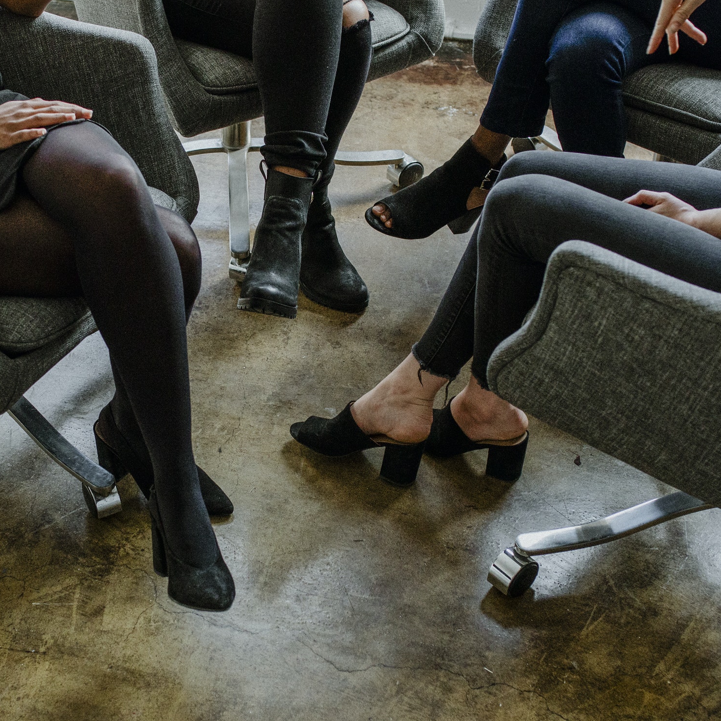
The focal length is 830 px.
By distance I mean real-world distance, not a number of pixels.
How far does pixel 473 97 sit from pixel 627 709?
218cm

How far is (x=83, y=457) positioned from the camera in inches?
54.0

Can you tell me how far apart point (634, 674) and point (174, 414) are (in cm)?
78

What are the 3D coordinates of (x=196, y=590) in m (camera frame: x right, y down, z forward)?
(-0.23, 0.32, 1.17)

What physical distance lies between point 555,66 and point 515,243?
0.72m

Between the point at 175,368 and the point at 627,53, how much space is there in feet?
3.67

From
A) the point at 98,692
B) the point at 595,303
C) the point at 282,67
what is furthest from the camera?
the point at 282,67

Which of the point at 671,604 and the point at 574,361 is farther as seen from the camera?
the point at 671,604

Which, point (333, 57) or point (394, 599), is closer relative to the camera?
point (394, 599)

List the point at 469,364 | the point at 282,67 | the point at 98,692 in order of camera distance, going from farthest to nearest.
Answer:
the point at 469,364 → the point at 282,67 → the point at 98,692

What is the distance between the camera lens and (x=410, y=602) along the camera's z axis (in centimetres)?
131

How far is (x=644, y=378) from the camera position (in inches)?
36.7

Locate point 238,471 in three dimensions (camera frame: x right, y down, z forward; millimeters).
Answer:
(-222, 202, 1505)

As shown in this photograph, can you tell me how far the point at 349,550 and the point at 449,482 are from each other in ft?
0.83

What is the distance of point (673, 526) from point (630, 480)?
0.39 feet

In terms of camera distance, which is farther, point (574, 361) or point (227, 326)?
point (227, 326)

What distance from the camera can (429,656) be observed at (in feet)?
4.07

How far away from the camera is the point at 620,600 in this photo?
135cm

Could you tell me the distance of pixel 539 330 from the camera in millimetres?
983

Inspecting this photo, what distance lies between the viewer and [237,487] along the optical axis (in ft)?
4.84

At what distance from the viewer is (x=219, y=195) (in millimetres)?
2254

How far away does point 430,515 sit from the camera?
1463mm

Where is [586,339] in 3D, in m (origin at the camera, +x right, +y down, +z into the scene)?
(0.26, -0.02, 0.95)
